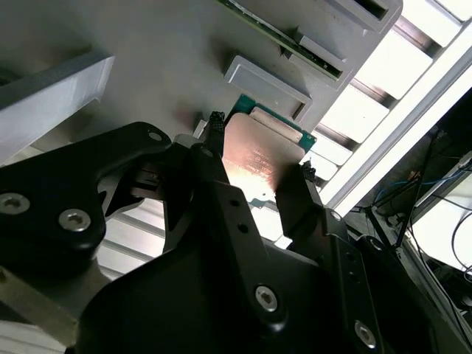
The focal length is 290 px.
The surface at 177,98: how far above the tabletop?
About 0.0 cm.
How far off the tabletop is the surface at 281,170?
About 7.2 cm.
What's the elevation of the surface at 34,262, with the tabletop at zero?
About 16.0 cm.
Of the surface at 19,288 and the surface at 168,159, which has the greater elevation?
The surface at 19,288.
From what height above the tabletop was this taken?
About 19.9 cm.
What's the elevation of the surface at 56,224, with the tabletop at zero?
About 15.3 cm.
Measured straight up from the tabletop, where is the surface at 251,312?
About 16.6 cm.
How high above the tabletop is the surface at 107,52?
About 0.0 cm.
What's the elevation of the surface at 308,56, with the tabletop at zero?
About 2.7 cm.
